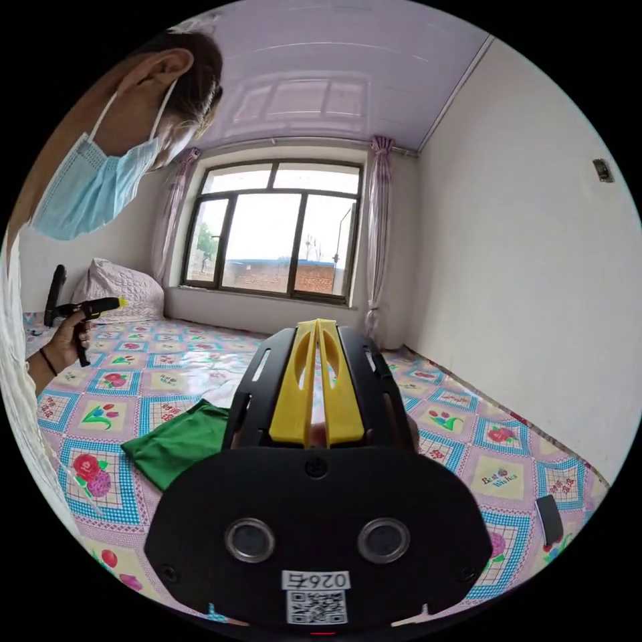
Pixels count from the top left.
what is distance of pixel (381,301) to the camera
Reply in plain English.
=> Along the camera's viewing axis, pixel (381,301) is 199 centimetres out.
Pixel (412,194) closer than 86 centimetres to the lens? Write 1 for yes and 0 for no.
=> 0
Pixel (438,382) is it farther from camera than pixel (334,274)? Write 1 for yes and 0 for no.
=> 0
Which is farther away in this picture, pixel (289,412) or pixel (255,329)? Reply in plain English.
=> Of the pair pixel (289,412) and pixel (255,329), the one farther out is pixel (255,329).
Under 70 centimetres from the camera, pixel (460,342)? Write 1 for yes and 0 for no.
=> 0
